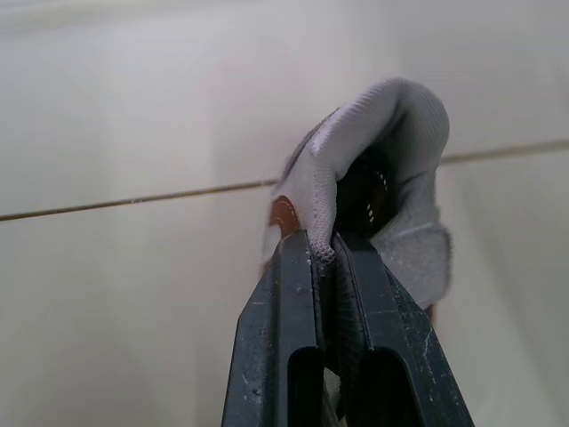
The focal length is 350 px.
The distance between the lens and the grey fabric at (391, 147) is 10 centimeters.
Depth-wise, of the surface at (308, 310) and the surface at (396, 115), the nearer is the surface at (308, 310).
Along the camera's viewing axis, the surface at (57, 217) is 14 centimeters out.
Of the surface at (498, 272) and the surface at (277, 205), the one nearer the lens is the surface at (277, 205).
